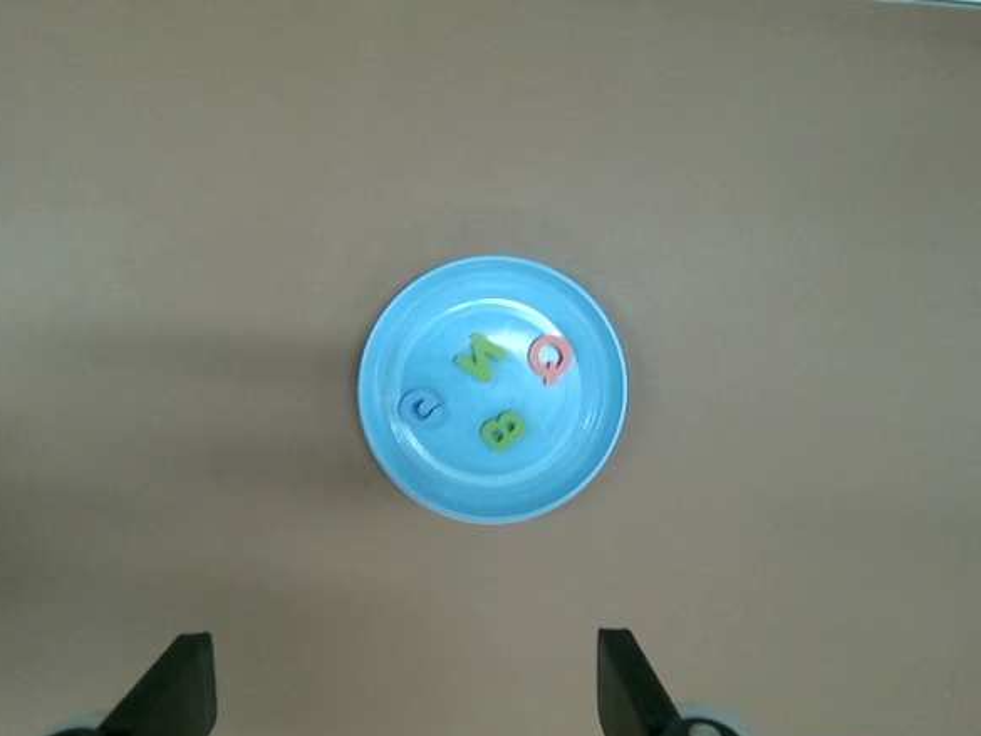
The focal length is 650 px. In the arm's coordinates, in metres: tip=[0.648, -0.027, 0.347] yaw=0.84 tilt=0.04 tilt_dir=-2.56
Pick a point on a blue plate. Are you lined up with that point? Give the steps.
Blue plate: pixel (410, 488)
Going straight down, the gripper lands at: (449, 435)
Error right in the image ≈ -0.030 m
Error up in the image ≈ -0.038 m
Image right, in the arm's axes = (cos(yaw), sin(yaw)) = (cos(0.84), sin(0.84)) = (0.667, 0.745)
Image up, in the arm's axes = (-sin(yaw), cos(yaw)) = (-0.745, 0.667)
Move = error right * image right + error up * image up = -0.030 * (0.667, 0.745) + (-0.038) * (-0.745, 0.667) = (0.008, -0.048) m
Goal = tip + move = (0.648, -0.027) + (0.008, -0.048) = (0.656, -0.075) m
Length of the move = sqrt(0.008^2 + (-0.048)^2) = 0.049 m
Lined up (within 0.02 m)? 0.049 >= 0.02, so no
